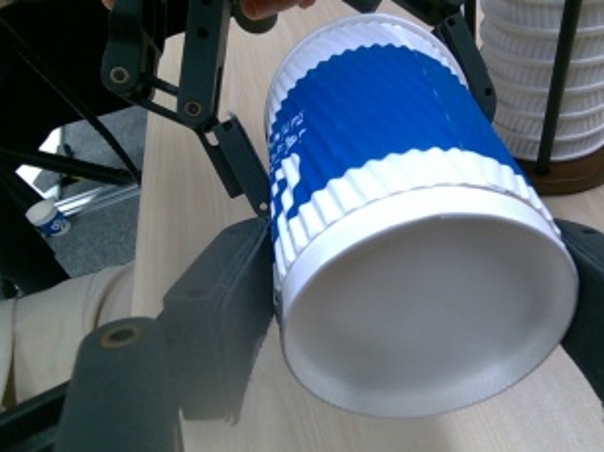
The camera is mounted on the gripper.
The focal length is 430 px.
**Question:** What's the actual width across the cup located at x=427, y=272? Reply in plain English.
**Answer:** The width across the cup located at x=427, y=272 works out to 4.6 centimetres.

**Question:** How long is the cup located at x=427, y=272 in actual size? Reply in plain English.
**Answer:** Along its longest axis, the cup located at x=427, y=272 measures 10.1 centimetres.

